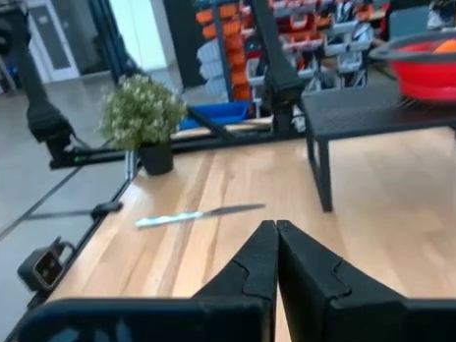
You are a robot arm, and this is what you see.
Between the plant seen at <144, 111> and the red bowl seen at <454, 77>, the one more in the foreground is the red bowl.
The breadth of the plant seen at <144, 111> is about 5.8 in.
